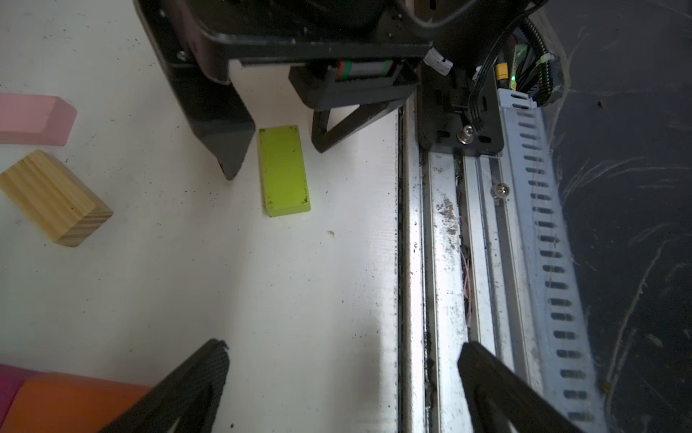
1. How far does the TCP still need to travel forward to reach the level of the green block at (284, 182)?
around 0.09 m
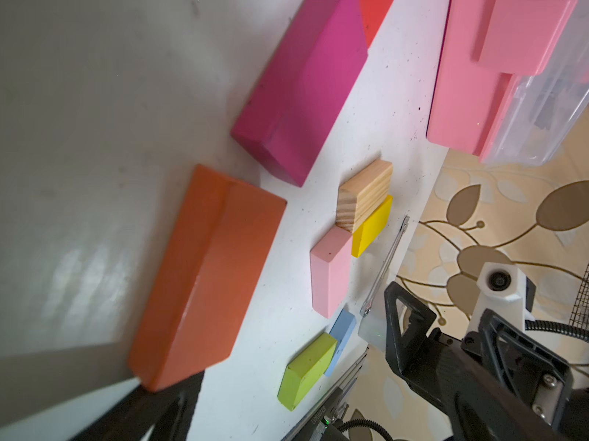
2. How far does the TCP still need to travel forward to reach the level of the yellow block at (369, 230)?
around 0.10 m
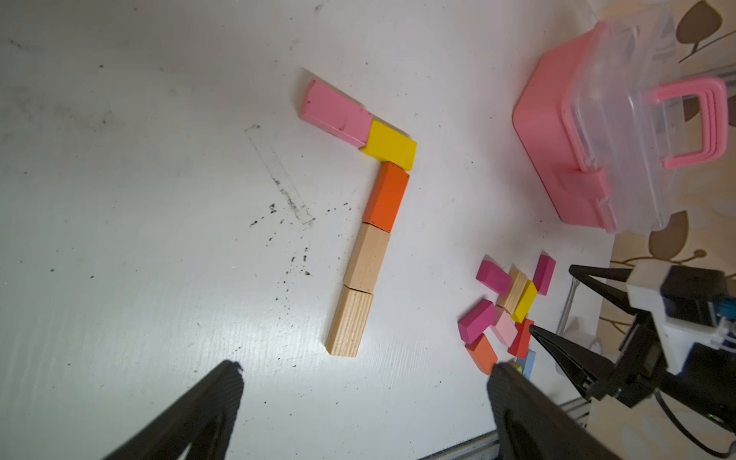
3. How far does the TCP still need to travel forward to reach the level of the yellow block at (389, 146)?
around 0.19 m
